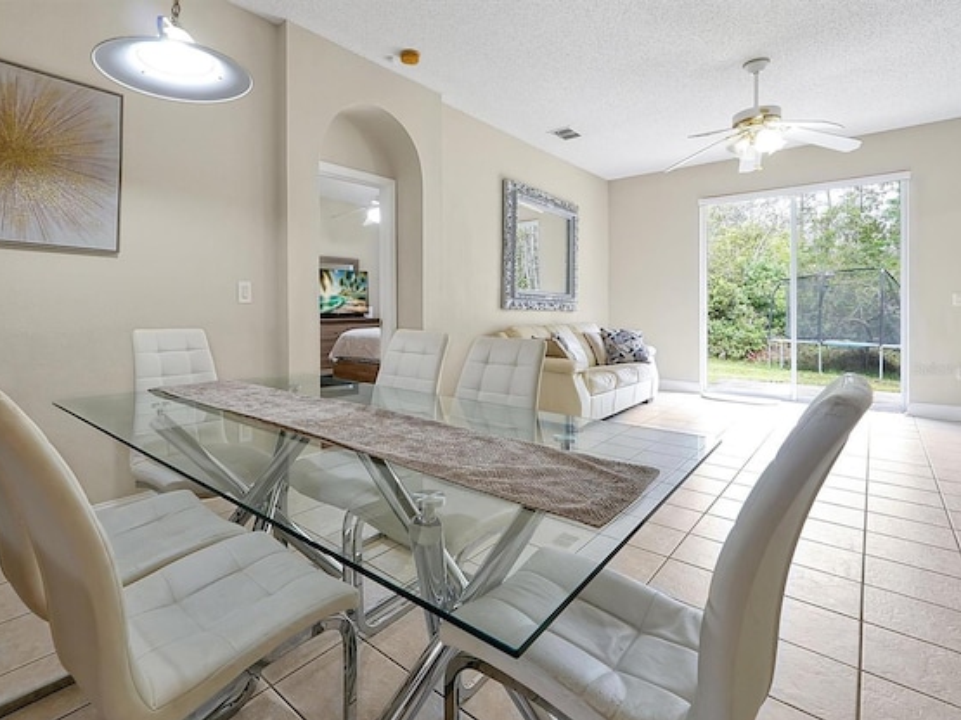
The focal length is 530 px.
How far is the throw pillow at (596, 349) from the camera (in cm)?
565.2
